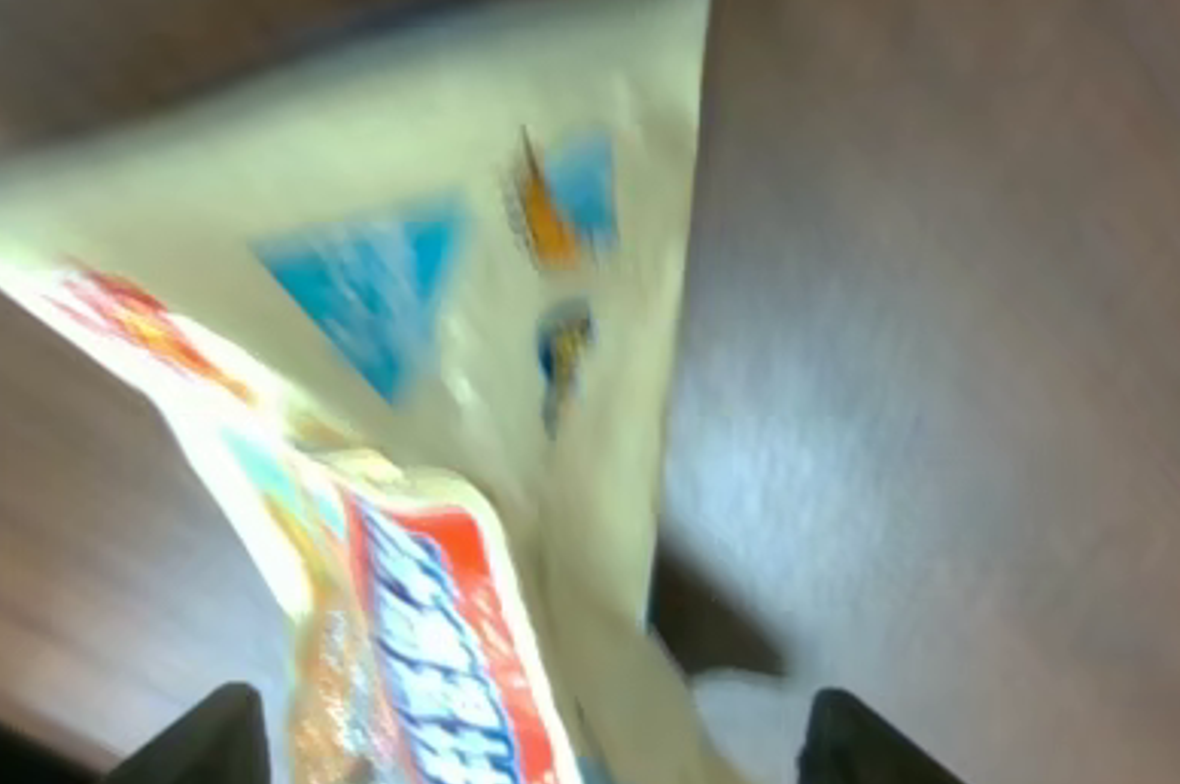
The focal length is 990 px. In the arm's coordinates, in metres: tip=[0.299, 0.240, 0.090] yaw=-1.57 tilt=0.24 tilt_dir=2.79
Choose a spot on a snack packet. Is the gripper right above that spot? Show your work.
Snack packet: pixel (360, 256)
Spot straight below the gripper: (568, 350)
Offset right in the picture ≈ -0.028 m
Offset up in the picture ≈ 0.018 m
Picture right, in the arm's axes = (cos(yaw), sin(yaw)) = (cos(-1.57), sin(-1.57)) = (0.001, -1.000)
Picture up, in the arm's axes = (-sin(yaw), cos(yaw)) = (1.000, 0.001)
Move = offset right * picture right + offset up * picture up = -0.028 * (0.001, -1.000) + 0.018 * (1.000, 0.001) = (0.018, 0.028) m
New position = tip + move = (0.299, 0.240) + (0.018, 0.028) = (0.317, 0.268) m
Distance to move = sqrt(0.018^2 + 0.028^2) = 0.033 m
Lined up (within 0.02 m)? 0.033 >= 0.02, so no
